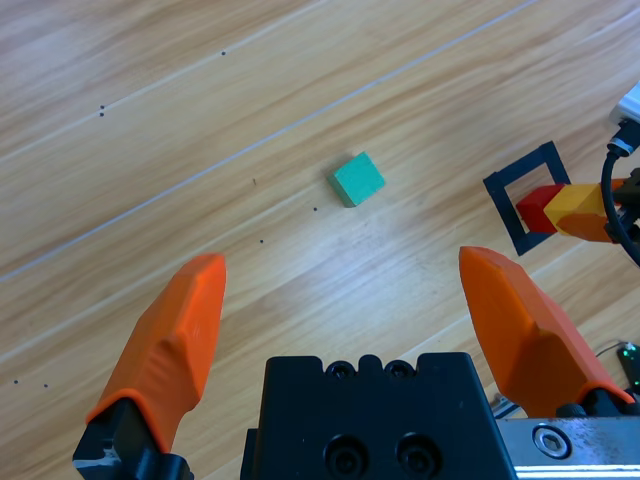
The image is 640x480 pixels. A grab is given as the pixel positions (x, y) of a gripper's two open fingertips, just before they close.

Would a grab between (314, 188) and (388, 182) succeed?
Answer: Yes

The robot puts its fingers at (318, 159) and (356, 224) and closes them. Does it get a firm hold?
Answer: Yes

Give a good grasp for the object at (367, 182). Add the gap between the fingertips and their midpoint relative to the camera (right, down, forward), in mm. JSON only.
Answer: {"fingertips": [[326, 151], [373, 215]], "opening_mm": 84, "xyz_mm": [33, -63, 420]}

